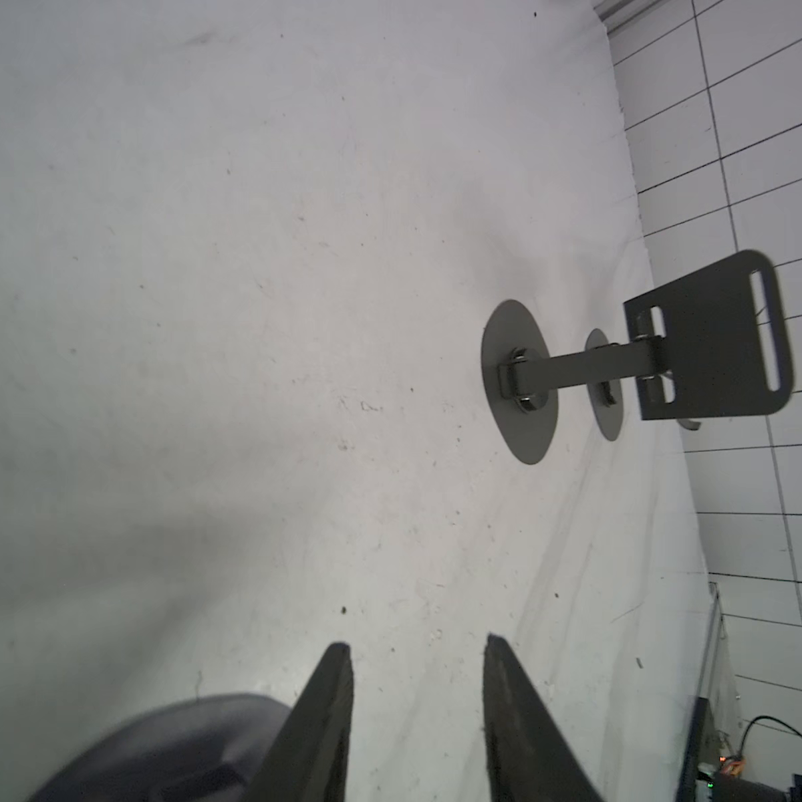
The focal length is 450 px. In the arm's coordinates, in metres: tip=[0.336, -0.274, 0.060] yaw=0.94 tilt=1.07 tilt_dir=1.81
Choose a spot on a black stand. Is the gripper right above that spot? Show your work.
Black stand: at (705, 357)
Spot straight below the gripper: (276, 630)
Error right in the picture ≈ 0.136 m
Error up in the picture ≈ 0.090 m
Picture right, in the arm's axes = (cos(yaw), sin(yaw)) = (cos(0.94), sin(0.94)) = (0.590, 0.808)
Picture up, in the arm's axes = (-sin(yaw), cos(yaw)) = (-0.808, 0.590)
Move = error right × picture right + error up × picture up = 0.136 × (0.590, 0.808) + 0.090 × (-0.808, 0.590) = (0.008, 0.163) m
New position = tip + move = (0.336, -0.274) + (0.008, 0.163) = (0.344, -0.111) m
Distance to move = √(0.008² + 0.163²) = 0.163 m
Lined up (within 0.02 m)? 0.163 ≥ 0.02, so no
